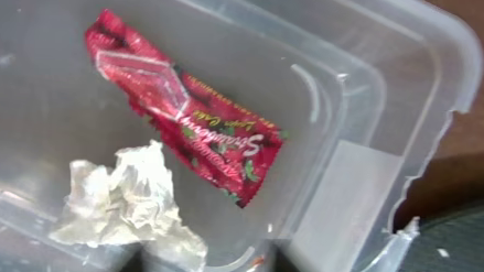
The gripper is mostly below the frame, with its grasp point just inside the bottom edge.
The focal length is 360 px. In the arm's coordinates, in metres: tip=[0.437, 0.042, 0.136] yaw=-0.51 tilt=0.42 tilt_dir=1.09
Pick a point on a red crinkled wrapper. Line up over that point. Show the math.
Red crinkled wrapper: at (224, 141)
Going straight down, the gripper lands at: (212, 181)
Gap right in the picture ≈ 0.007 m
Gap up in the picture ≈ 0.024 m
Picture right, in the arm's axes = (cos(yaw), sin(yaw)) = (cos(-0.51), sin(-0.51)) = (0.873, -0.488)
Picture up, in the arm's axes = (-sin(yaw), cos(yaw)) = (0.488, 0.873)
Move = gap right × picture right + gap up × picture up = 0.007 × (0.873, -0.488) + 0.024 × (0.488, 0.873) = (0.018, 0.018) m
Target = tip + move = (0.437, 0.042) + (0.018, 0.018) = (0.455, 0.060) m
Distance to move = √(0.018² + 0.018²) = 0.025 m
Lined up already (within 0.02 m)? 0.025 ≥ 0.02, so no
